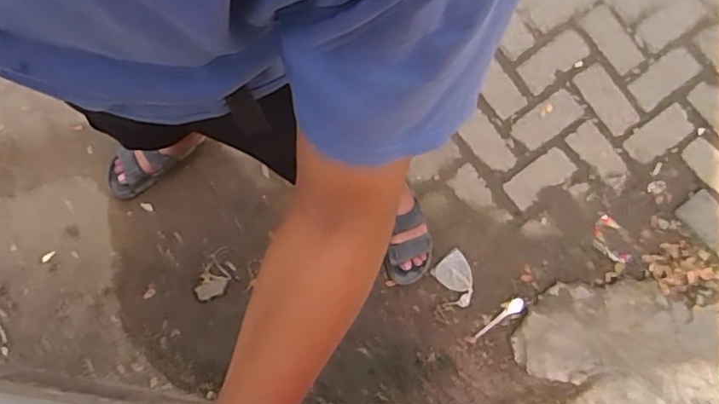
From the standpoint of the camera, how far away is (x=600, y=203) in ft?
4.93

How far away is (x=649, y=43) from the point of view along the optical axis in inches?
61.23

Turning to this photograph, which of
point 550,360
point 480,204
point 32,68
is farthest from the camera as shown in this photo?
point 480,204

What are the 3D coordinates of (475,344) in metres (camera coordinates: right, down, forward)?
(0.281, 0.346, 1.431)

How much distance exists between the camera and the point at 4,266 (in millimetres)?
1454

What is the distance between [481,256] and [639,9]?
31.33 inches

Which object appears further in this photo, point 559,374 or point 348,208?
point 559,374

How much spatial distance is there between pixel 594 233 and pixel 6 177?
58.91 inches

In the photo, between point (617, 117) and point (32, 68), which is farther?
point (617, 117)

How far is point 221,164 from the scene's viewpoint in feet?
5.02

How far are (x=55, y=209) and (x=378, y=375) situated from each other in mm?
906

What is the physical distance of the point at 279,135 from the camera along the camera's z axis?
810 mm

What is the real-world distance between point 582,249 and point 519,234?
6.31 inches

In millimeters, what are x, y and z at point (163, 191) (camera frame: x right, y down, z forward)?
(-502, -27, 1514)

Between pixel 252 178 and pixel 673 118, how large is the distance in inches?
43.01

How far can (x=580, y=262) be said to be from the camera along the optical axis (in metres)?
1.47

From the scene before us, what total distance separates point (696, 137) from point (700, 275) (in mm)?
361

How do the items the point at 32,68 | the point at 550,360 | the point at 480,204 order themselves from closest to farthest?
the point at 32,68 < the point at 550,360 < the point at 480,204

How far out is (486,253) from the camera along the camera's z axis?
1.48 meters

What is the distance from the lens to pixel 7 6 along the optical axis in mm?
274

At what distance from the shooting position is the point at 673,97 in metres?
1.52

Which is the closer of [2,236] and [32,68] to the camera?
[32,68]

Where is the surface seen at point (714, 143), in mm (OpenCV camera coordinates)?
(909, -150, 1511)
